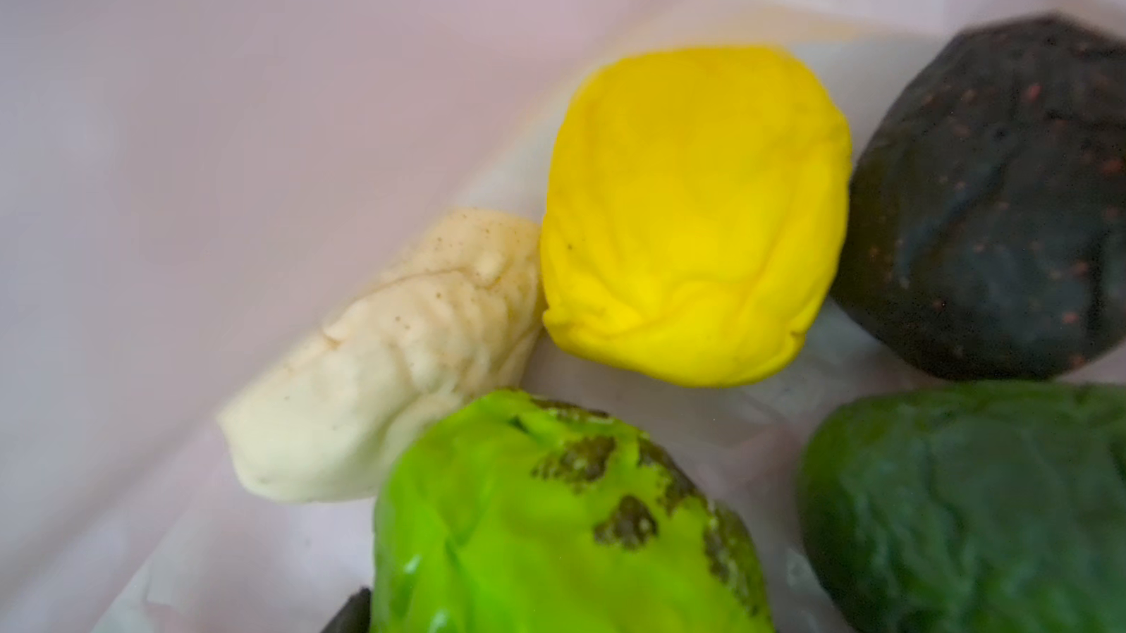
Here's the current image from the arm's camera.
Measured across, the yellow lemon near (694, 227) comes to two inches.
